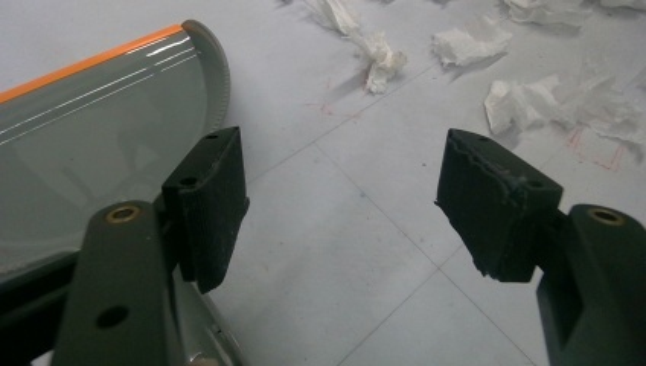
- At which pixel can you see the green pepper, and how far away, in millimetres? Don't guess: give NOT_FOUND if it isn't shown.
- NOT_FOUND
